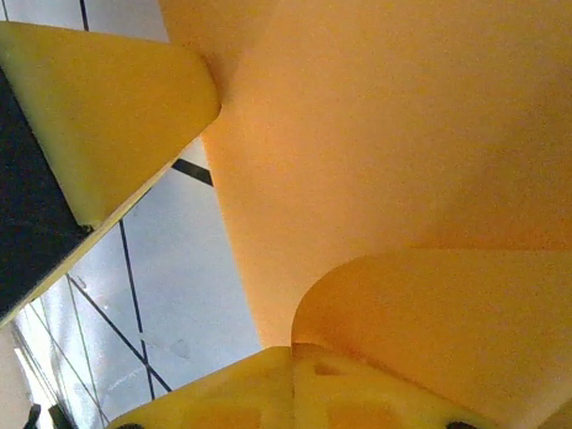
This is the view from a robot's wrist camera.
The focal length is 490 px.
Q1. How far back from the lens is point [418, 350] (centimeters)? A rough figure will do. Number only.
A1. 8

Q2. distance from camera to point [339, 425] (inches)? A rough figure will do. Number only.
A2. 3

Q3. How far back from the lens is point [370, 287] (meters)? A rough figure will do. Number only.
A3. 0.08

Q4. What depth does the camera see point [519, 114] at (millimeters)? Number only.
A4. 58

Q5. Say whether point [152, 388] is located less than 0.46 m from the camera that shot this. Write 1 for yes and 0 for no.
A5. 1

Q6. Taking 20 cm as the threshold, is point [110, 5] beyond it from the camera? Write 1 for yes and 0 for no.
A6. 0

